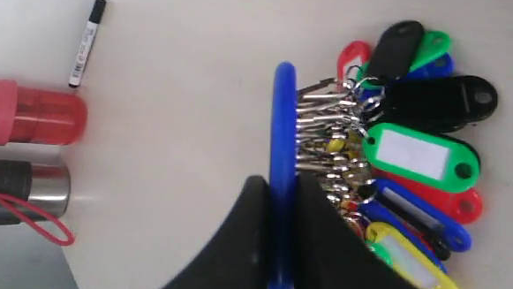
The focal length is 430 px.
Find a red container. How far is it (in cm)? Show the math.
Location: (39, 117)
Edges: (42, 90), (42, 143)
Size in pixels = 143 - 90 = 53 px
Real size: about 7.1 cm
Depth = focal length * real size / size in pixels = 430 * 7.1 / 53 = 57.6 cm
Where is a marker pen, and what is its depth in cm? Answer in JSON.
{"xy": [88, 37], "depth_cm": 66.4}
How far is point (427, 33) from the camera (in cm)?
22.2
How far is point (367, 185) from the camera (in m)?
0.22
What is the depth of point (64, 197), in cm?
60.5
